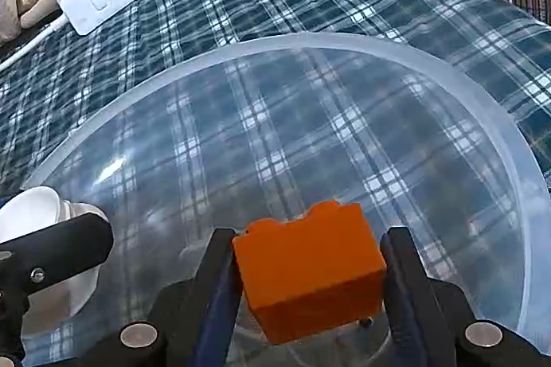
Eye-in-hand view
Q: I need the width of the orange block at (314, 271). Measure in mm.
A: 31
